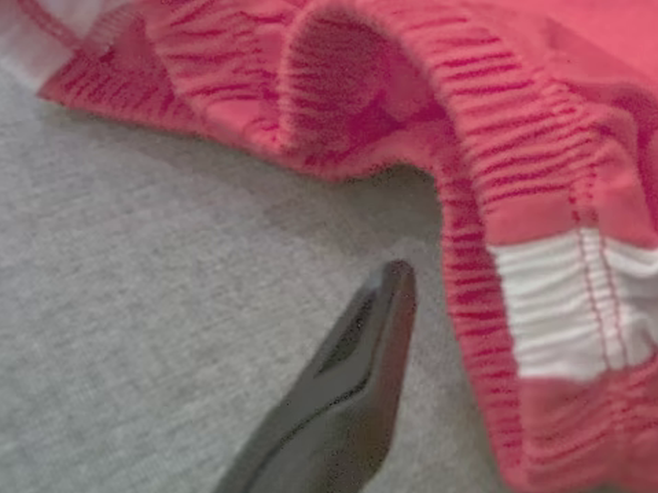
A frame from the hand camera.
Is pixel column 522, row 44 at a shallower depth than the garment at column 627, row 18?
yes

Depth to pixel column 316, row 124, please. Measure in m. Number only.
0.128

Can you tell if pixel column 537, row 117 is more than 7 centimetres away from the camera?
yes

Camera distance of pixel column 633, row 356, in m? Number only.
0.091

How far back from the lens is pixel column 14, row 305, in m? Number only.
0.131

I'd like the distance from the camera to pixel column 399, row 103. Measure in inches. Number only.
5.0

